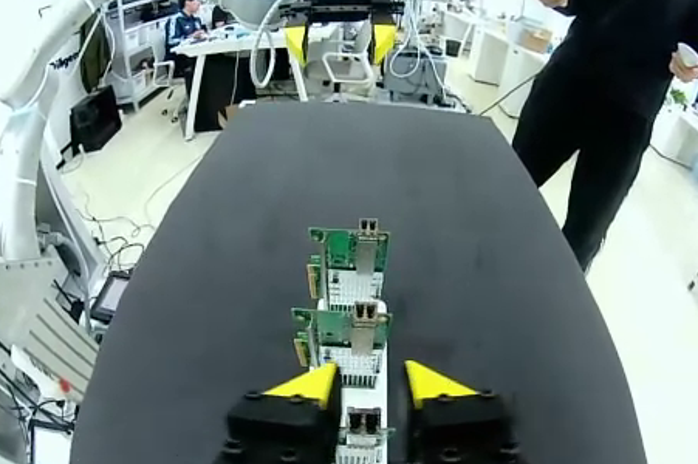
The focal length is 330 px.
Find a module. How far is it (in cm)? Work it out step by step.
Pixel: (347, 269)
Opposite edges: (308, 264), (386, 264)
Apparent span = 386 - 308 = 78 px
Actual span: about 6.7 cm
Depth = focal length * actual span / apparent span = 330 * 6.7 / 78 = 28.3 cm
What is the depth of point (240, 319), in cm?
35.3
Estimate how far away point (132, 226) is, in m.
1.48
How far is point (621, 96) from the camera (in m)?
0.65
